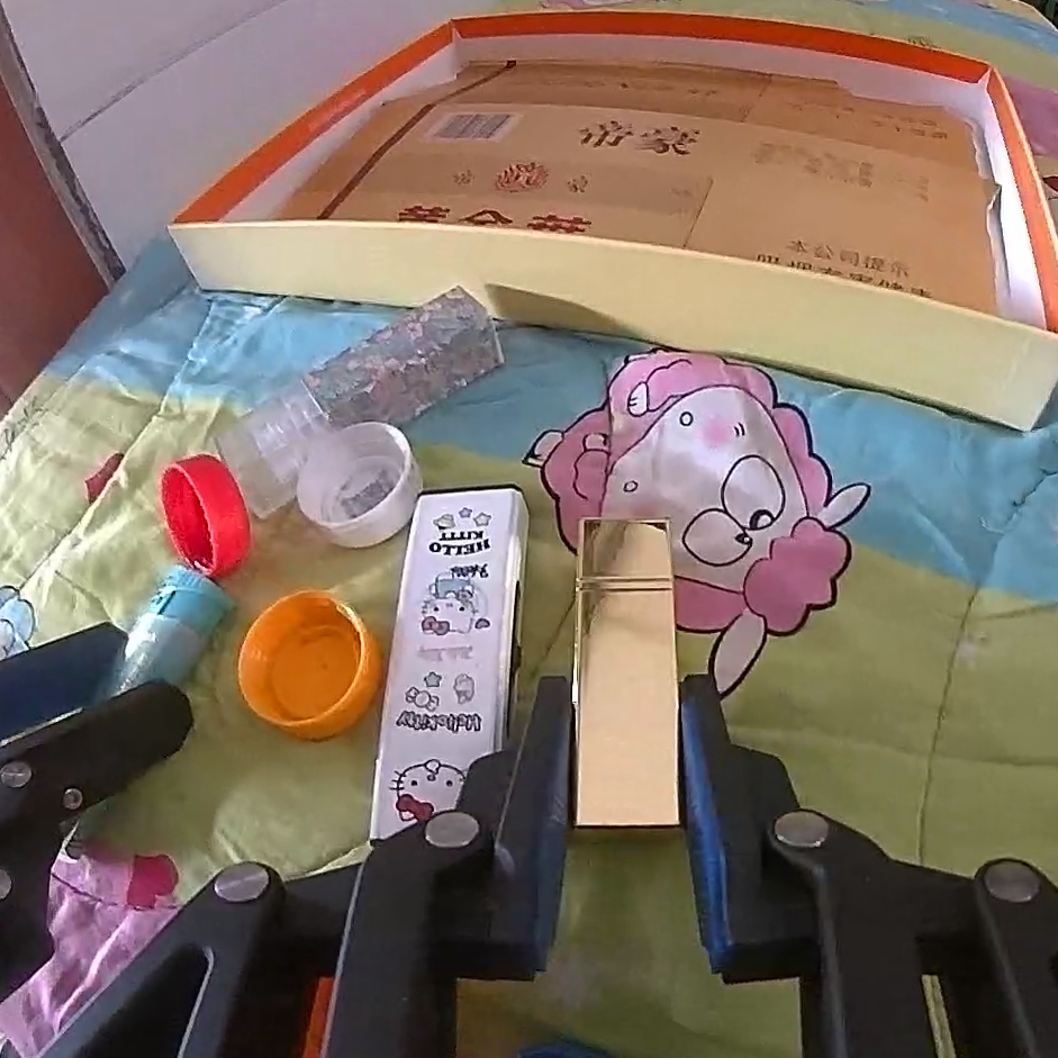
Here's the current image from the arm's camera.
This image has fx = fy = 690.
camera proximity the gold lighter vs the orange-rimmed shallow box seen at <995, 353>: the gold lighter
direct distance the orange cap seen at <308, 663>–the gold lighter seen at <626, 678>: 7.2 cm
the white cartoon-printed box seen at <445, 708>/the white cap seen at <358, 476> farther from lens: the white cap
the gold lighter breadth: 1.8 cm
